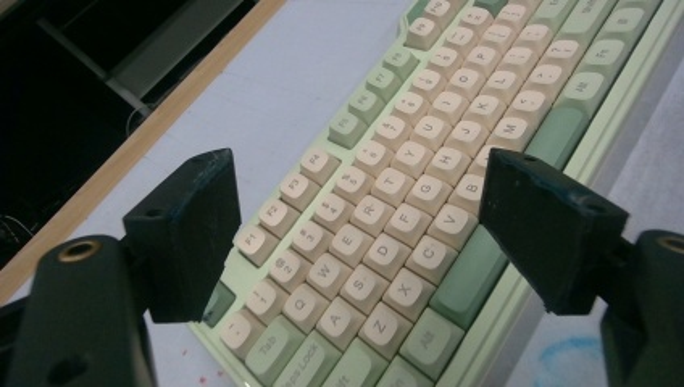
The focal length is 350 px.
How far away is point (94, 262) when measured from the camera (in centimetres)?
6.5

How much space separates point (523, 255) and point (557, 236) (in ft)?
0.05

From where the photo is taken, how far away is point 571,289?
0.08 meters

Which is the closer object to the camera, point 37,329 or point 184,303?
point 37,329

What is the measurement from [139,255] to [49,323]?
0.02 meters

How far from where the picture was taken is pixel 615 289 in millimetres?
71

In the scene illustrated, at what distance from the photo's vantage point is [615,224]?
0.07 m

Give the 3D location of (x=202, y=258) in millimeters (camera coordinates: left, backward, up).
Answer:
(34, -85, -16)

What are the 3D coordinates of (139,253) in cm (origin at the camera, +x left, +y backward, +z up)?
(4.3, -7.4, -1.3)

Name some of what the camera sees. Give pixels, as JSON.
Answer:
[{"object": "keyboard", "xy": [418, 152]}]

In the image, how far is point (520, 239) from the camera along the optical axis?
0.307 feet

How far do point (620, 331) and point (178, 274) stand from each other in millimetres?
90

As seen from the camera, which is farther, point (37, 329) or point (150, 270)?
point (150, 270)

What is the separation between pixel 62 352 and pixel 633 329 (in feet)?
0.31

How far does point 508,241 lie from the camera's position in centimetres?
9.8

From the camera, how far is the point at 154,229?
0.235 feet

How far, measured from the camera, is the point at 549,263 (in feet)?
0.27
